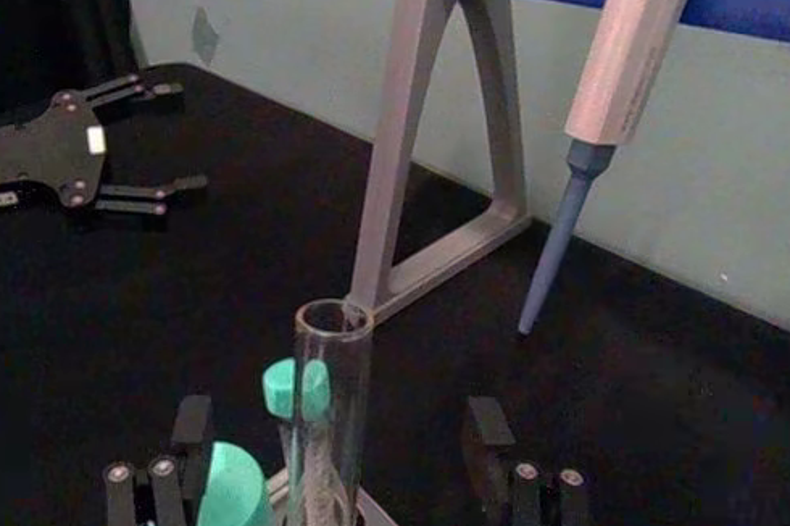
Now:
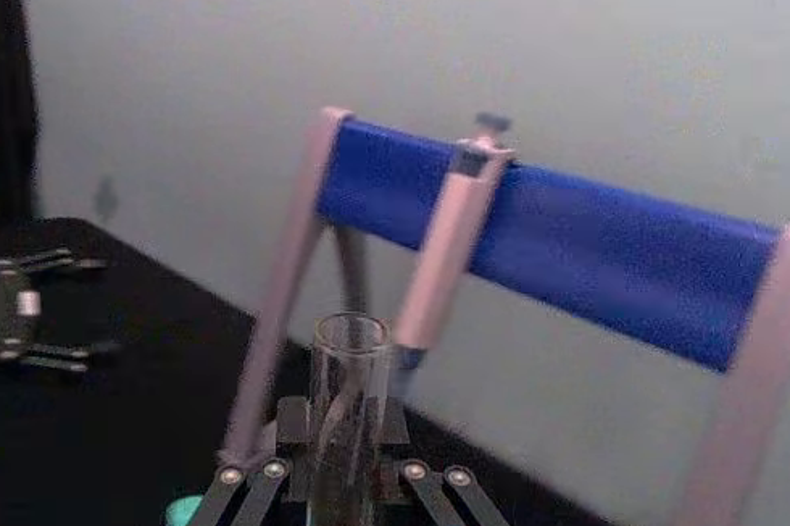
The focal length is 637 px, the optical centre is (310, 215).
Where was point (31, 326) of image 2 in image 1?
[98, 166]
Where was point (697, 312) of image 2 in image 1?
out of view
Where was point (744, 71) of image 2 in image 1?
out of view
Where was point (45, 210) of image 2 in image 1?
[148, 60]
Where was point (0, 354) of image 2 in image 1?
[71, 200]
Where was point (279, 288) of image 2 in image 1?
[397, 91]
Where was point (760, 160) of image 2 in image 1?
out of view
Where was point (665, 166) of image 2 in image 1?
out of view
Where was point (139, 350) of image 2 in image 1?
[249, 193]
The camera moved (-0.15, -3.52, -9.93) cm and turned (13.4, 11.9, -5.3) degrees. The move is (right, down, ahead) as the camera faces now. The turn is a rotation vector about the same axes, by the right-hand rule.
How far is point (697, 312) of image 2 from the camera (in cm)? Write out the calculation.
In image 1: out of view, so can't triangulate
Depth by eye ~ 28.9 cm
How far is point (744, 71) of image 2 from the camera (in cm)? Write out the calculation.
In image 1: out of view, so can't triangulate
Depth by eye ~ 36.1 cm
